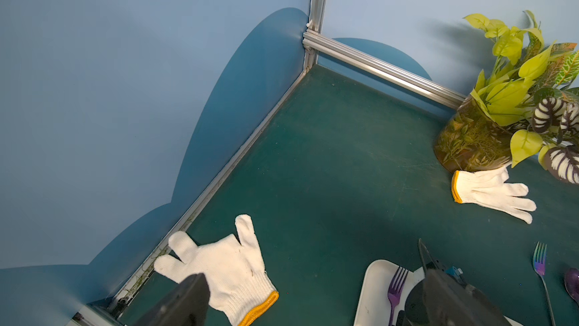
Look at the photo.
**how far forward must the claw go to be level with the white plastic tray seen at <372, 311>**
Roughly 15.0 centimetres.

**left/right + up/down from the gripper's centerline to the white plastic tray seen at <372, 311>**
Right: 9.2 centimetres; down: 30.0 centimetres.

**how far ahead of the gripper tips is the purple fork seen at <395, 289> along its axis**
Roughly 17.5 centimetres.

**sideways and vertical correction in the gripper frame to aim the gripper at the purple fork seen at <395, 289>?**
Right: 13.4 centimetres; down: 28.5 centimetres.

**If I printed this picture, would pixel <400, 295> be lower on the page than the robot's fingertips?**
Yes.

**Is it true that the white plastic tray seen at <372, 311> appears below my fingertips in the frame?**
Yes.

